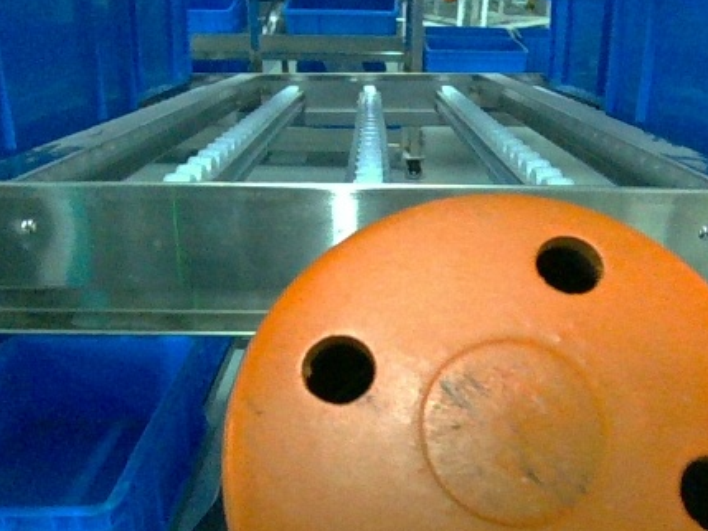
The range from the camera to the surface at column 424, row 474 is 6.9 cm.
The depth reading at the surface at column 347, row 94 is 127.7 cm.
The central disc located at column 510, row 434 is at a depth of 6.9 cm.
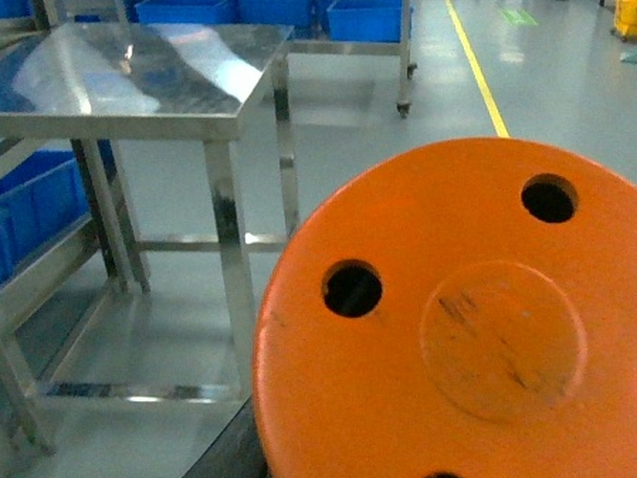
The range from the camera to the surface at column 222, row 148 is 85.4 cm.
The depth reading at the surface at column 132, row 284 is 181.2 cm.
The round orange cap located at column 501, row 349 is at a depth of 7.4 cm.
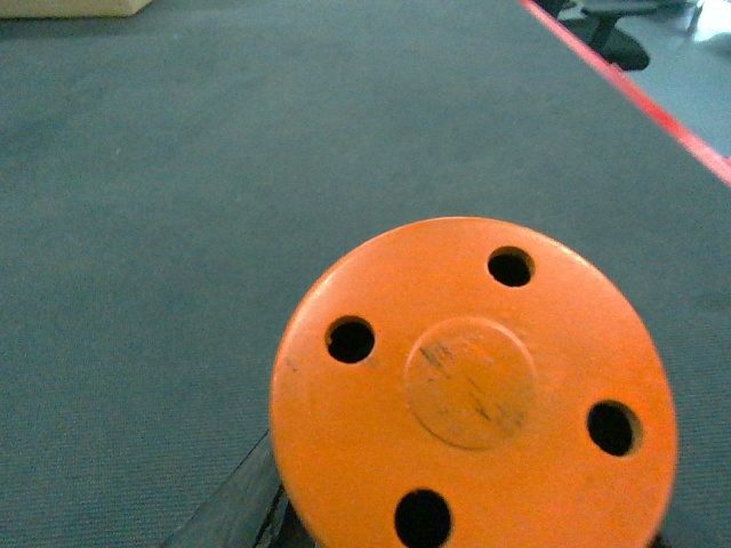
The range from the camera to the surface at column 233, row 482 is 7.2 cm.
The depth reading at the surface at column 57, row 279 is 35.4 cm.
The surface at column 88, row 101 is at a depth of 60.3 cm.
